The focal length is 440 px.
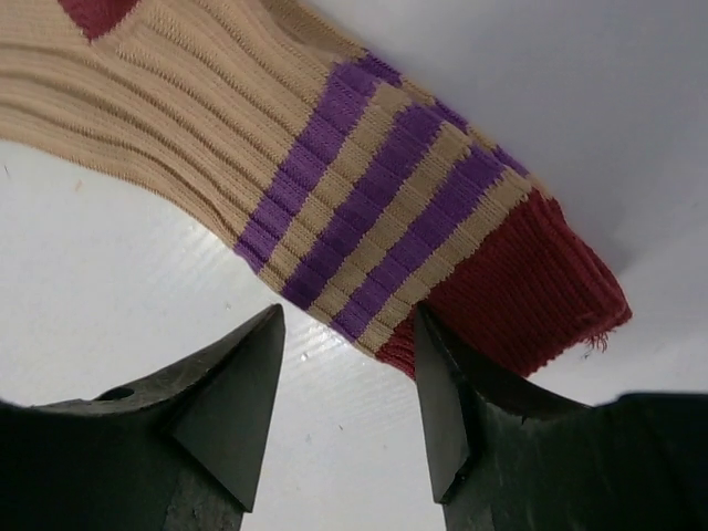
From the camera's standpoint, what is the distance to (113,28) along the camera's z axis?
0.122 meters

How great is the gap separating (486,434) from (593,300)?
84 mm

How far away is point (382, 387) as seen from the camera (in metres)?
0.179

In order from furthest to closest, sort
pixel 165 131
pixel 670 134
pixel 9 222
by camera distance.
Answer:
pixel 9 222
pixel 165 131
pixel 670 134

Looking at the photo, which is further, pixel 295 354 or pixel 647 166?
pixel 295 354

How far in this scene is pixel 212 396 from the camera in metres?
0.081

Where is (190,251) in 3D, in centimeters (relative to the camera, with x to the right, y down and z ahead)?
(-6.6, -0.4, 16.6)

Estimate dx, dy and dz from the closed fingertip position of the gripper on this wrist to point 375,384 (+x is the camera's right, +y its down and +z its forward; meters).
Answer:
(0.010, 0.031, 0.030)

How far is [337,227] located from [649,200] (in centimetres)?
9.0

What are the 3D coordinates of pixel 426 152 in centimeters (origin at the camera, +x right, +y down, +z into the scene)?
(1.7, -3.1, 12.0)

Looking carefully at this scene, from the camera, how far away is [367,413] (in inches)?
7.40

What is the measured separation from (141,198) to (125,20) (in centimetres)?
6.1

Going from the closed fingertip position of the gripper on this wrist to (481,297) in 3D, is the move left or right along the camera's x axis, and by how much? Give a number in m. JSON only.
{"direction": "right", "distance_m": 0.043}

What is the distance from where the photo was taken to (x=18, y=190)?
17.0cm

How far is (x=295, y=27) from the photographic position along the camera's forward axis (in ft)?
0.381

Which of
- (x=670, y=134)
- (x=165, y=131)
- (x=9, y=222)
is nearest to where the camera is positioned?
(x=670, y=134)

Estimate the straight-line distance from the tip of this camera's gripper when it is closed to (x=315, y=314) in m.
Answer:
0.014

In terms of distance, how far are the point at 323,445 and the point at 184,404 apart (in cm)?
15.0

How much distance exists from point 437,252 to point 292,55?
0.069 metres

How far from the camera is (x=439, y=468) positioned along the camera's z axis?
97 millimetres

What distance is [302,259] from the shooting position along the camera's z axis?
0.146 m

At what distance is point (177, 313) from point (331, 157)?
0.342 ft

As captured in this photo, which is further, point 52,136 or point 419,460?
point 419,460

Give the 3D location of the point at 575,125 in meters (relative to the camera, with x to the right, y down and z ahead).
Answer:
(0.057, -0.037, 0.116)

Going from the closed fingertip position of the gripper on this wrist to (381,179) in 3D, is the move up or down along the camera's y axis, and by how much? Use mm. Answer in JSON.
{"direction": "up", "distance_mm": 43}

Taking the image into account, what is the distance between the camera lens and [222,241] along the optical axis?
15.1cm

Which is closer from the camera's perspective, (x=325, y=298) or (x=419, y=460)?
(x=325, y=298)
